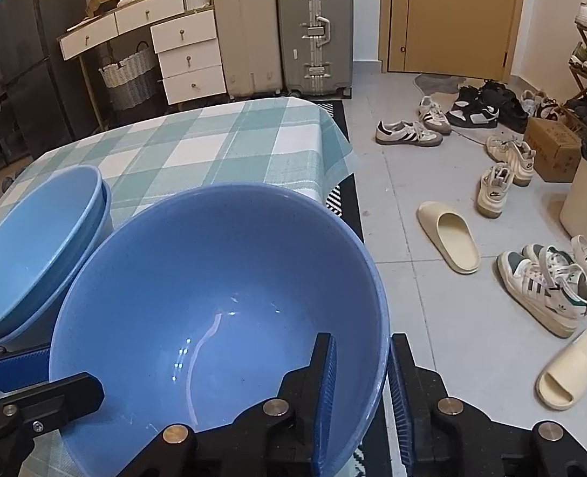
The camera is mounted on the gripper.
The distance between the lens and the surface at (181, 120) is 512 mm.
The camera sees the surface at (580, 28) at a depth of 772 mm.
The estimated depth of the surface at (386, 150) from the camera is 1189 mm.
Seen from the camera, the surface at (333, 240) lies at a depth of 154 mm.
